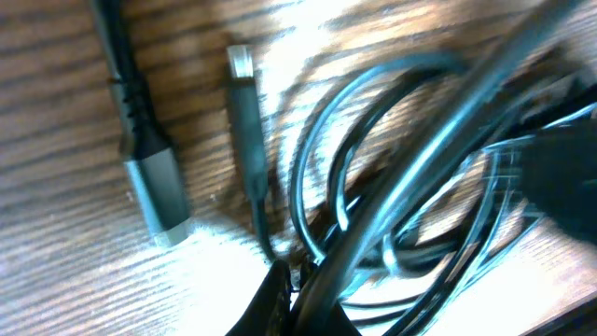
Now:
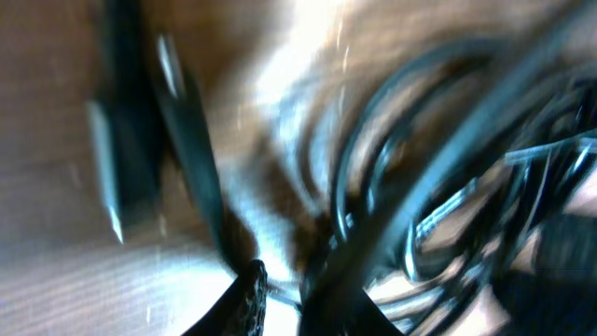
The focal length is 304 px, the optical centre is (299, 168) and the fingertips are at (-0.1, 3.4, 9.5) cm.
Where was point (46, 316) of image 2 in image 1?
[104, 310]
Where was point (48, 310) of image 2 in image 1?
[106, 305]
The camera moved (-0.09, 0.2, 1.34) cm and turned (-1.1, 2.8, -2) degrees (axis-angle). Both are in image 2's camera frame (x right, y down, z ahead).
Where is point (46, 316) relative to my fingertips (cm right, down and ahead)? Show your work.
Same point in image 1: (104, 310)
Lens distortion: small
With the camera's turn undone = (104, 310) rotated by (1.1, -2.8, 2) degrees = (79, 300)
Parallax in x = 79 − 46 = 33 px
Pixels from centre = 79 − 299 = -220 px
Depth = (focal length × move right − pixels from centre × move ahead) ÷ parallax = (304 × (-0.09) − (-220) × 1.34) ÷ 33 = (-27.36 − (-294.8)) ÷ 33 = 267.44 ÷ 33 = 8.1 cm
Right of the camera = (x − centre x) × depth ÷ focal length = (46 − 299) × 8.1 ÷ 304 = -6.7 cm
Down from the camera = (y − centre y) × depth ÷ focal length = (316 − 168) × 8.1 ÷ 304 = 3.9 cm
Offset = (right, down, depth) − fingertips = (-6.7, 3.9, 8.1) − (-0.1, 3.4, 9.5) = (-6.6, 0.5, -1.4) cm
Between the fingers? no
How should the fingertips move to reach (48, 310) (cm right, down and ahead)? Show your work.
Same point in image 1: (106, 305)
Lens distortion: small
With the camera's turn undone = (106, 305) rotated by (1.1, -2.8, 2) degrees = (81, 295)
Parallax in x = 81 − 48 = 33 px
Pixels from centre = 81 − 299 = -218 px
Depth = (focal length × move right − pixels from centre × move ahead) ÷ parallax = (304 × (-0.09) − (-218) × 1.34) ÷ 33 = (-27.36 − (-292.12)) ÷ 33 = 264.76 ÷ 33 = 8.0 cm
Right of the camera = (x − centre x) × depth ÷ focal length = (48 − 299) × 8.0 ÷ 304 = -6.6 cm
Down from the camera = (y − centre y) × depth ÷ focal length = (310 − 168) × 8.0 ÷ 304 = 3.7 cm
Offset = (right, down, depth) − fingertips = (-6.6, 3.7, 8.0) − (-0.1, 3.4, 9.5) = (-6.5, 0.3, -1.5) cm
Between the fingers? no
